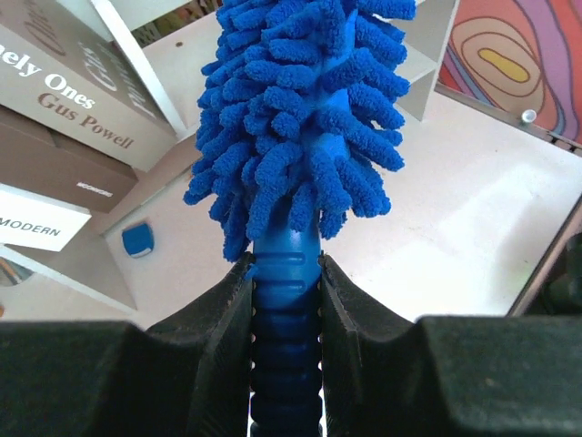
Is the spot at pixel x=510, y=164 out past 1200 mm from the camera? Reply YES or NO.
NO
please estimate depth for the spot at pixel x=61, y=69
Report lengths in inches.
around 8.6 in
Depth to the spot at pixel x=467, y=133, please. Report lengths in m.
around 0.601 m
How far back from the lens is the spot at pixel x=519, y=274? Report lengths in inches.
around 18.9 in
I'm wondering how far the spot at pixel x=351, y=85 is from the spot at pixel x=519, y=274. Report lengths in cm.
around 48.5 cm
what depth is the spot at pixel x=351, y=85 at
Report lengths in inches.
around 4.4 in
